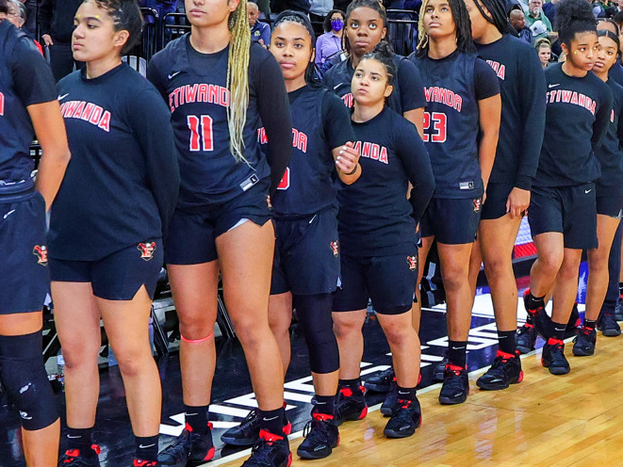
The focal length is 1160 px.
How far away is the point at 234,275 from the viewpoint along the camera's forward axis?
4143mm

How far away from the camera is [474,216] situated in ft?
16.6

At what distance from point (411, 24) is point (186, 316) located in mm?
7250

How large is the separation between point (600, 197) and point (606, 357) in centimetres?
87

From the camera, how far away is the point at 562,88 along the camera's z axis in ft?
19.0

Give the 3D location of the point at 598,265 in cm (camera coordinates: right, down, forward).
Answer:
(154, 18, 612)

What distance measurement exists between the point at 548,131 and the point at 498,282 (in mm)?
871

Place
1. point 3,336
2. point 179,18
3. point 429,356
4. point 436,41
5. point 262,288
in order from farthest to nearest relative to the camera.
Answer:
point 179,18, point 429,356, point 436,41, point 262,288, point 3,336

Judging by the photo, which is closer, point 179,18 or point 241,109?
point 241,109

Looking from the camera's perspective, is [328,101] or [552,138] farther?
[552,138]

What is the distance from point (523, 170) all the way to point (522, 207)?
0.17 m

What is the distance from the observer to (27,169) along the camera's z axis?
3581mm

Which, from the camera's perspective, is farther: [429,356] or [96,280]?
[429,356]

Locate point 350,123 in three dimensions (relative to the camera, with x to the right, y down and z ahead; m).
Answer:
(0.15, -0.43, 4.49)

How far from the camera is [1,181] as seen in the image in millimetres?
3488

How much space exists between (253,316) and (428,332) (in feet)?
8.94

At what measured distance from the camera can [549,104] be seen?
579 cm

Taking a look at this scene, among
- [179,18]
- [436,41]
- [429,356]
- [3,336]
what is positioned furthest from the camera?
[179,18]

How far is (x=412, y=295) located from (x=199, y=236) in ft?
3.34

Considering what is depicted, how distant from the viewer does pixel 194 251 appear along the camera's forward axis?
13.6ft

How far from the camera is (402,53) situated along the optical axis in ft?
37.3

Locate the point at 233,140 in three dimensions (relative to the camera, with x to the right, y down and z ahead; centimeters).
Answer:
(-27, -32, 406)

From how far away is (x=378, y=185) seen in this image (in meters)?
4.65
